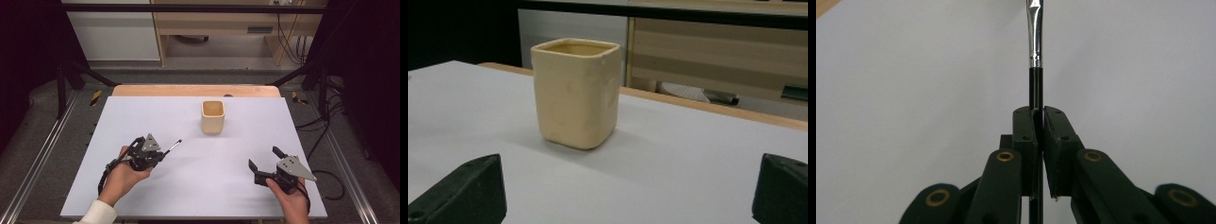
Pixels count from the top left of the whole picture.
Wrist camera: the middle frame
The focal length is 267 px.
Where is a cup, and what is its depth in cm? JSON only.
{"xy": [576, 92], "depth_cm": 26.8}
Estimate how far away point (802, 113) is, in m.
1.722
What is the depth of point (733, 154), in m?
0.313
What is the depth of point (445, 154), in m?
0.298
